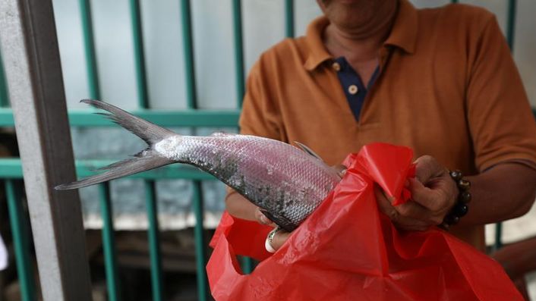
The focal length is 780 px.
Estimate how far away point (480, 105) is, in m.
1.204
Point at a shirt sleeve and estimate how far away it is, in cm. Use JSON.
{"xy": [499, 105], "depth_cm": 118.4}
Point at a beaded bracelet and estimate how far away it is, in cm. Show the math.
Location: (459, 202)
Opposite edges: (447, 229), (461, 172)
Size in the image = √((461 - 447)² + (229 - 172)²) = 59 px
Physical size ≈ 7.5 cm
Depth = focal length × physical size / size in the image = 780 × 7.5 / 59 = 99.2 cm
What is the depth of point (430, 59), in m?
1.241
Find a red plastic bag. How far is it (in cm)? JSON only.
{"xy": [368, 285], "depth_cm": 85.2}
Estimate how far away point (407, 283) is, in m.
0.863
